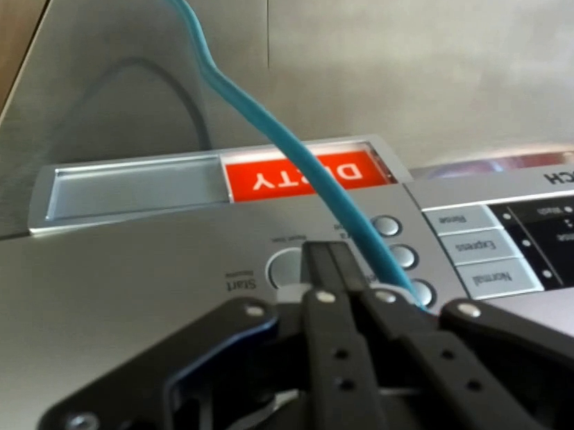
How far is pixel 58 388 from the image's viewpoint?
0.489 ft

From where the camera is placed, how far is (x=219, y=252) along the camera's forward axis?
7.59 inches

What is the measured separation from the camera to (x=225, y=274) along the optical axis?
18.5 cm

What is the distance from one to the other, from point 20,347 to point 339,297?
0.350ft

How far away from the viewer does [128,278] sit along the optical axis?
181mm

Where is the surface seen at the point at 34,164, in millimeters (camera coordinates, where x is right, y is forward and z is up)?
(-130, 250, 26)

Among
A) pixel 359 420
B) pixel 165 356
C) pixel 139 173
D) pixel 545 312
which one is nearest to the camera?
pixel 359 420

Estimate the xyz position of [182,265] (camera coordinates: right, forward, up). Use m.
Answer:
(-0.039, 0.187, -0.019)

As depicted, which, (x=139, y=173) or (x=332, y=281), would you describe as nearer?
(x=332, y=281)

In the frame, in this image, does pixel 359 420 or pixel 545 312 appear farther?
pixel 545 312

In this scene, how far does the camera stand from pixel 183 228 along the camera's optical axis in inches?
7.90

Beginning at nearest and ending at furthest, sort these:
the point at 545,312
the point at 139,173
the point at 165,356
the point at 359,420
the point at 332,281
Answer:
the point at 359,420
the point at 165,356
the point at 332,281
the point at 545,312
the point at 139,173

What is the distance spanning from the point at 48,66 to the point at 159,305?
0.256 metres

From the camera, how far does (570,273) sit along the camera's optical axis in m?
0.196

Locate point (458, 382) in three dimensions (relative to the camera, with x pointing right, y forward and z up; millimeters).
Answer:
(29, 92, -29)

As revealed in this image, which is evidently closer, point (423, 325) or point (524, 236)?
point (423, 325)

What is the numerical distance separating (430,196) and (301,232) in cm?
6.0

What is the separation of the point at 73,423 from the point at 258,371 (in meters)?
0.050

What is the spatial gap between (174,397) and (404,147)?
0.731 feet

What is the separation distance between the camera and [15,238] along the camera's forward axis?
19.3 centimetres

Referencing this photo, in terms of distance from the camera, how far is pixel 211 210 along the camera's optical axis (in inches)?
8.19

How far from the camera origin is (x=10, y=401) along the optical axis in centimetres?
14.5

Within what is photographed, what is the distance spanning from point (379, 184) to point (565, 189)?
3.02 inches
